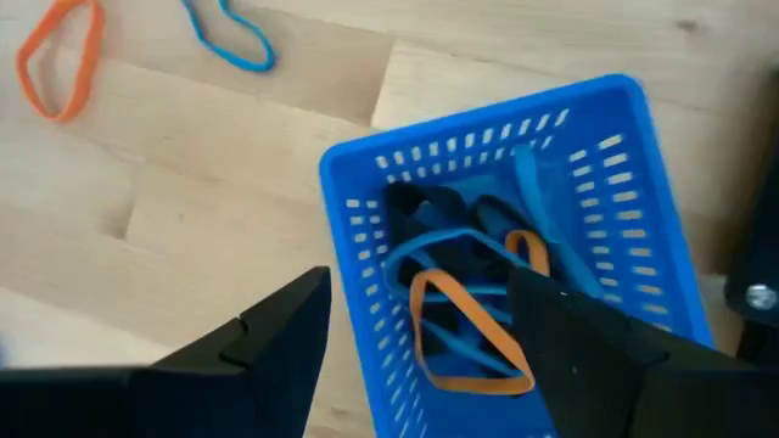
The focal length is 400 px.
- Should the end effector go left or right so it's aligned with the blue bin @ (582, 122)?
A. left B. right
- B
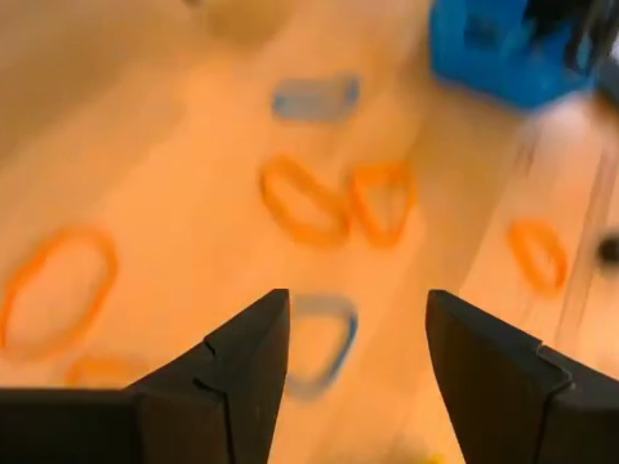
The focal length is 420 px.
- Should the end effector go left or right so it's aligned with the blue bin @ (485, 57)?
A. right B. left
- A
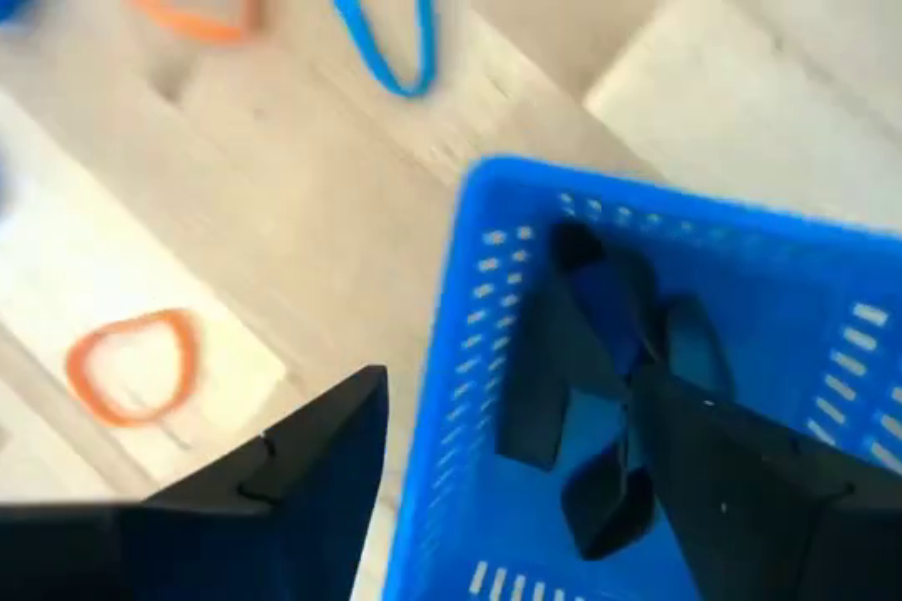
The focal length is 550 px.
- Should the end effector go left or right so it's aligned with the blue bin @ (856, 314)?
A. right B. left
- A
